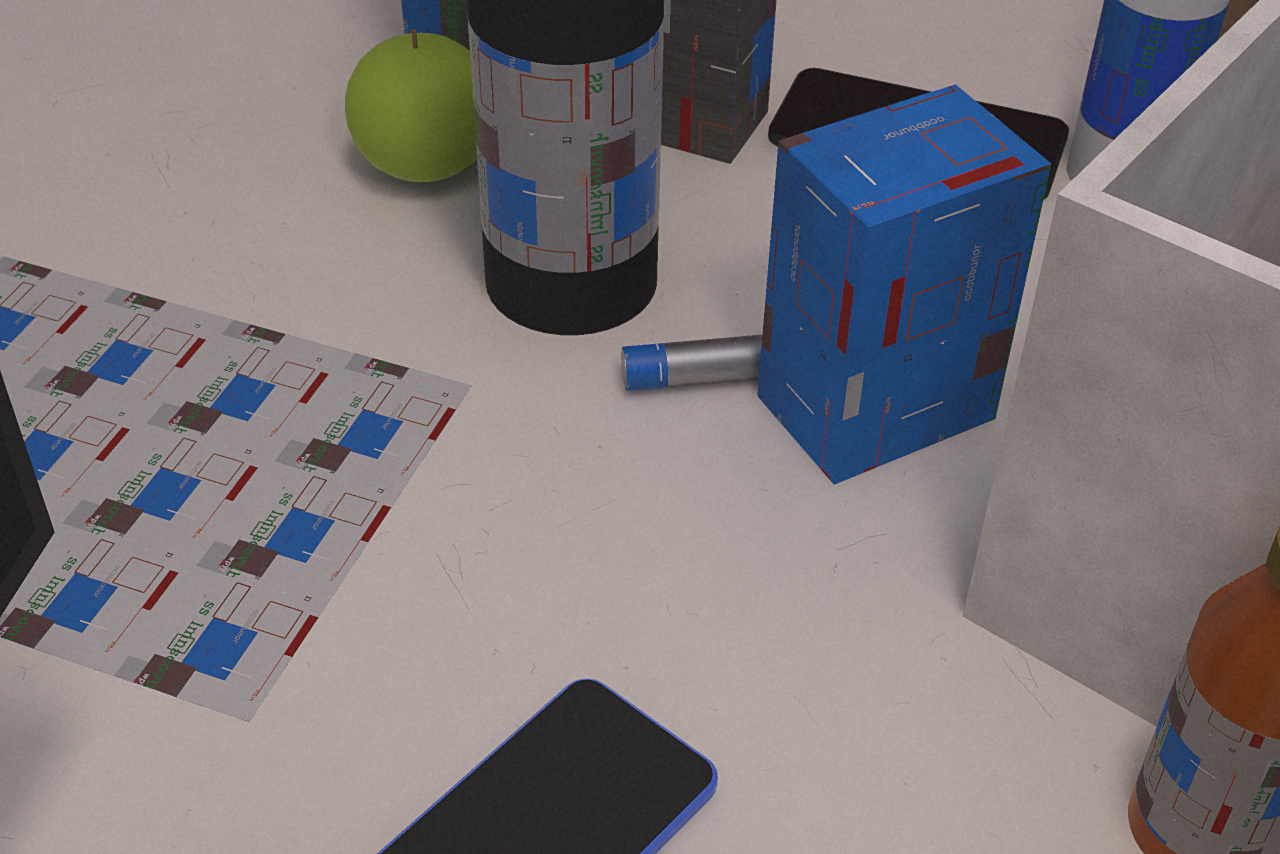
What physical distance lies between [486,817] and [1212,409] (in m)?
0.299

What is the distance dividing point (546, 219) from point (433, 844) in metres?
0.302

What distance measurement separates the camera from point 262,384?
820 mm

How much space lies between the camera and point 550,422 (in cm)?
80.5

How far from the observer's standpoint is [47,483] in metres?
0.772

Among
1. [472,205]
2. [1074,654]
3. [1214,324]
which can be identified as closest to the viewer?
[1214,324]

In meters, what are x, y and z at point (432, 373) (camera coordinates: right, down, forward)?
(-0.100, -0.026, 0.828)

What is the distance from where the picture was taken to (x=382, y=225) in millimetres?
910

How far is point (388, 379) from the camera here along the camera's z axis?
2.703 feet

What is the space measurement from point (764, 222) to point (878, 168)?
0.710 ft

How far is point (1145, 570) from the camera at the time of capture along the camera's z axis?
2.103ft

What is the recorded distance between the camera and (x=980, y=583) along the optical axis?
705 mm

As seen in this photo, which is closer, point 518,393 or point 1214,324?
point 1214,324

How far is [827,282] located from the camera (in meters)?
0.719

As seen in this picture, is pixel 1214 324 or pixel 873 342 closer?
pixel 1214 324

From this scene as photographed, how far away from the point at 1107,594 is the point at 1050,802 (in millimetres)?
83

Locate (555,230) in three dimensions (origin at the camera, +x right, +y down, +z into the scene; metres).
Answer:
(-0.039, -0.092, 0.803)

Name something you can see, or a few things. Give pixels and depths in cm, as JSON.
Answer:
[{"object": "battery", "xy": [691, 362], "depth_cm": 80.9}]
